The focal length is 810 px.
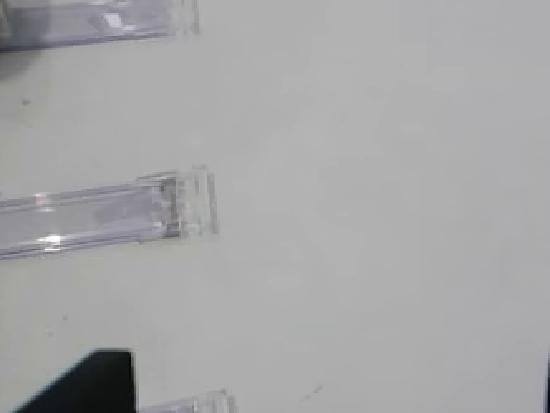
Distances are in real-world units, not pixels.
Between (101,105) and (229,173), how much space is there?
87mm

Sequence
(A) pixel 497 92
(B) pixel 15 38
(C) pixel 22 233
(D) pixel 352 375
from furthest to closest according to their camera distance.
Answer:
1. (B) pixel 15 38
2. (A) pixel 497 92
3. (C) pixel 22 233
4. (D) pixel 352 375

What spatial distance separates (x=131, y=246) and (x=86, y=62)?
0.14 metres

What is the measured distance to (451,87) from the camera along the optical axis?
448 millimetres

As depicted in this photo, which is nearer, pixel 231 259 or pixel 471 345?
pixel 471 345

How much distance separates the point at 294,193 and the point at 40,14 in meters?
0.21

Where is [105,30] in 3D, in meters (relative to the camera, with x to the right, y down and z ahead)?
(-0.099, -0.103, 0.491)

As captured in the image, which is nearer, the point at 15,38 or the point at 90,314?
the point at 90,314

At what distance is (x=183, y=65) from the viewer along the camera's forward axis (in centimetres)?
47.0

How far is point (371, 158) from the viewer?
41.9cm

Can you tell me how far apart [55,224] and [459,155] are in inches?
8.11

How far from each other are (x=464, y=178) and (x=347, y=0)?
0.500 feet

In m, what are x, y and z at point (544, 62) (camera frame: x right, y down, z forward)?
(0.154, -0.082, 0.455)

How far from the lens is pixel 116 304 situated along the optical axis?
0.38 metres

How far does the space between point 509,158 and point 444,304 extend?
0.10m

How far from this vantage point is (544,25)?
1.554ft

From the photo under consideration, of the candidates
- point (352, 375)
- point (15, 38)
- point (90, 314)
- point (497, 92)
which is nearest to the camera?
point (352, 375)

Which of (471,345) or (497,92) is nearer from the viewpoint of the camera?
(471,345)

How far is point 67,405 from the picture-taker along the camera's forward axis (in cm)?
9.9

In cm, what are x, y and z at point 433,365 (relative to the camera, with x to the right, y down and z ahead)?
(6.9, 6.9, 34.5)

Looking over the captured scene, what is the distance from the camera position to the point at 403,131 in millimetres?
429

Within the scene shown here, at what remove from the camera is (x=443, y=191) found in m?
0.40

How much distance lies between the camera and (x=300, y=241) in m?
0.39
